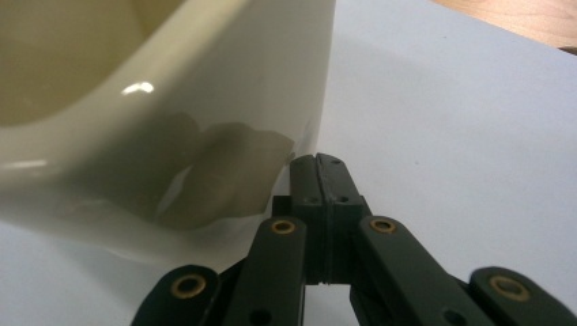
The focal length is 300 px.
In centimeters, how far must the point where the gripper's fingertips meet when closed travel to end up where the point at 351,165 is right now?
3.8

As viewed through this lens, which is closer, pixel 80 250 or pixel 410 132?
pixel 80 250

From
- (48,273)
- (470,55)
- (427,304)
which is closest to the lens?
(427,304)

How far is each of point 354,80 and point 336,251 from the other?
0.114 metres

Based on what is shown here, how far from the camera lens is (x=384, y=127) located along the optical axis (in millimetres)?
152

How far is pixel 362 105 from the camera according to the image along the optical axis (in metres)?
0.158

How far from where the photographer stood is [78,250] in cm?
12.8

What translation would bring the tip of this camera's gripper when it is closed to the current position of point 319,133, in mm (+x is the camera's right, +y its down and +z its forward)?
(7, -21, 38)

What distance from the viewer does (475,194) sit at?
0.443ft

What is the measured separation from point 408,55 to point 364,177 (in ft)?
0.279

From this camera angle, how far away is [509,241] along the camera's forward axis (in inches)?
4.95

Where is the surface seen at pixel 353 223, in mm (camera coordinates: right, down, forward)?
(17, 16, 78)

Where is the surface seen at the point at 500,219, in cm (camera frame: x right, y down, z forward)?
(9.4, 2.5, 13.0)

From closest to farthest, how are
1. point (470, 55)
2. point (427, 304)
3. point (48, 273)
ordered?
point (427, 304) → point (48, 273) → point (470, 55)

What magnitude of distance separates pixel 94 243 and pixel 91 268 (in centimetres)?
1.0

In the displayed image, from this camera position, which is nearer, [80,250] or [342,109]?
[80,250]

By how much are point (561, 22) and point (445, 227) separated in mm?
197

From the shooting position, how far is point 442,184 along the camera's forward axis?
0.452 ft

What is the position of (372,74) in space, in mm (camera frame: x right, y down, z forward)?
(48, -50, 167)

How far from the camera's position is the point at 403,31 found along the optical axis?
18.1 centimetres

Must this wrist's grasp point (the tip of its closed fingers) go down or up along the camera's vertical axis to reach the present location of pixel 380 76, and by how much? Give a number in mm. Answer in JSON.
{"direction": "up", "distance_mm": 55}

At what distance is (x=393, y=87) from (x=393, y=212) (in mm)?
71

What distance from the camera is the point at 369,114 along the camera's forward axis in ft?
0.509

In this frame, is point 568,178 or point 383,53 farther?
point 383,53

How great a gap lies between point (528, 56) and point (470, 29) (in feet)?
0.118

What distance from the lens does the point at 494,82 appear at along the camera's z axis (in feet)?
0.535

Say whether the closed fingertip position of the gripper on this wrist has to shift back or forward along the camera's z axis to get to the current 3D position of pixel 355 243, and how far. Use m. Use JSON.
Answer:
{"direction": "back", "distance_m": 0.040}
